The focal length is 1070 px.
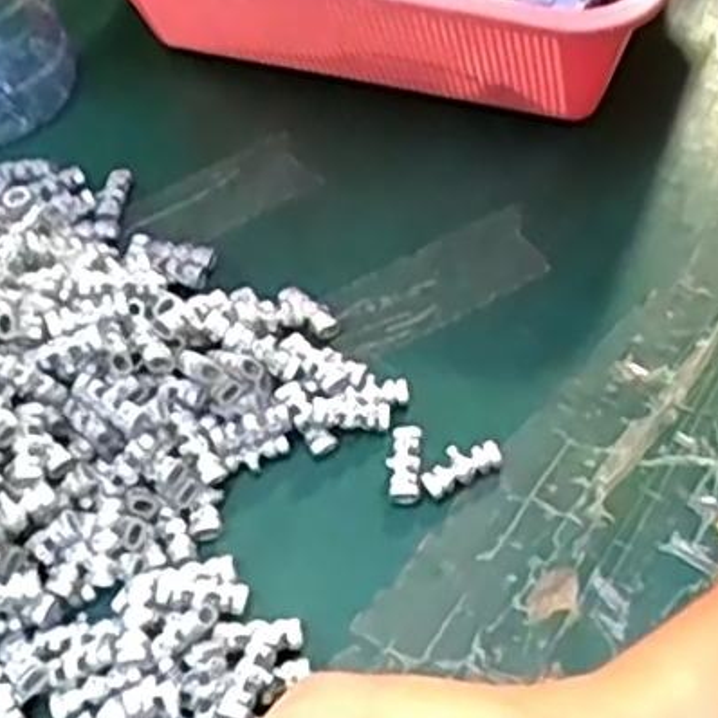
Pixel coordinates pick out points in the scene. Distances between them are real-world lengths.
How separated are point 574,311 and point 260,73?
21.9 cm

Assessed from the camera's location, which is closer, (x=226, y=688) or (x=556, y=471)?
(x=226, y=688)

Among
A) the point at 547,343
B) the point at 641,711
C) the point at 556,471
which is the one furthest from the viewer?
the point at 547,343

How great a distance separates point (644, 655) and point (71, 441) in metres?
0.234

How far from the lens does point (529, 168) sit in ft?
1.615

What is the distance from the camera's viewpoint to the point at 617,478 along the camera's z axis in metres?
0.385

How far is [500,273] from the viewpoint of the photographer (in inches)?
17.88

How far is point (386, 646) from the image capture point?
36.1 centimetres

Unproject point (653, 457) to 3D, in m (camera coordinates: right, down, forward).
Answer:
(0.109, 0.036, 0.388)

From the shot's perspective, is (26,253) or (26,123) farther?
(26,123)

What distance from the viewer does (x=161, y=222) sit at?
0.507 meters

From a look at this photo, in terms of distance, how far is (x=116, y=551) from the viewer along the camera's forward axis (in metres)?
0.382

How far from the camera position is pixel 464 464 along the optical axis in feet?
1.285

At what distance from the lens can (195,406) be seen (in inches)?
16.12

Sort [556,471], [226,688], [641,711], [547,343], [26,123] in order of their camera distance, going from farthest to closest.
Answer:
[26,123], [547,343], [556,471], [226,688], [641,711]

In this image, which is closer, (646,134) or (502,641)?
(502,641)

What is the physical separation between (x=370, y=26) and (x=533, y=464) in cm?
21.8

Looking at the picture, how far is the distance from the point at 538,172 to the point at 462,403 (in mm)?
136

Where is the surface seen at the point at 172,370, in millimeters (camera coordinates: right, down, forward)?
(-70, 4, 411)

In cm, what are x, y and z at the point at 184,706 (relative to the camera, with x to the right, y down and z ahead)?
(-5.5, 11.1, 35.0)

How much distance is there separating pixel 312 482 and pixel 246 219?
0.149 m

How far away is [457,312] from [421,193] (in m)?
0.069

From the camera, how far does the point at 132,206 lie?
51.0 centimetres
